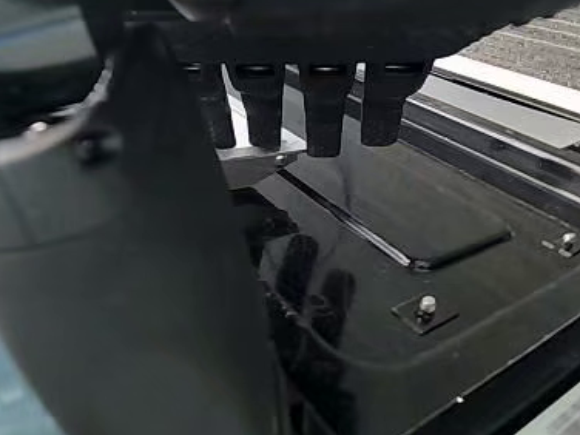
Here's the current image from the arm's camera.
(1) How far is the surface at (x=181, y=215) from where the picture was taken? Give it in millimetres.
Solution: 54
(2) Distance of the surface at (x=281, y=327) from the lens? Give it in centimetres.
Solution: 16
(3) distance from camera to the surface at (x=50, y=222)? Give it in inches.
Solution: 2
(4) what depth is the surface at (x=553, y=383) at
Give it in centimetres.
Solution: 15
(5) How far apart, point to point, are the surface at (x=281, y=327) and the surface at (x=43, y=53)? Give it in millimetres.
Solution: 122
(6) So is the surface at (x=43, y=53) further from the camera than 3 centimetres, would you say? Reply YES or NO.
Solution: YES
